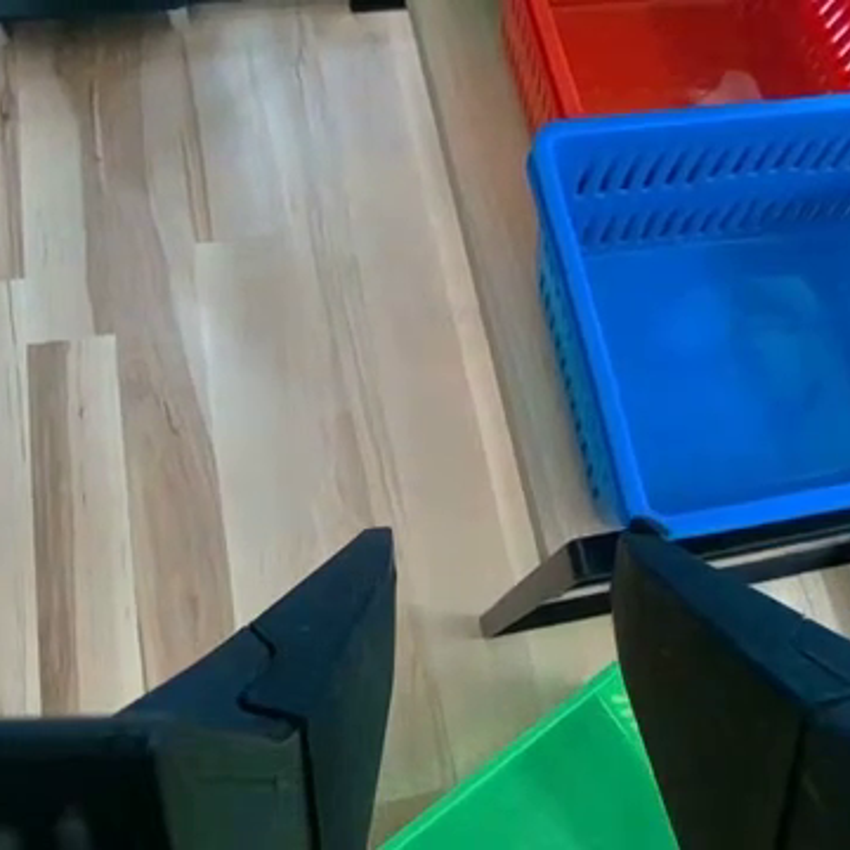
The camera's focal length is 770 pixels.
<question>If you guide a person sharing the camera's view toward the green basket at (560, 794) by clock directions, with 12 straight ahead, is it closer to 3 o'clock or 9 o'clock?</question>
<answer>3 o'clock</answer>
<question>For the slowest grab of the green basket at (560, 794), should the gripper parked at the left or right edge of the picture be used?</question>
<answer>left</answer>
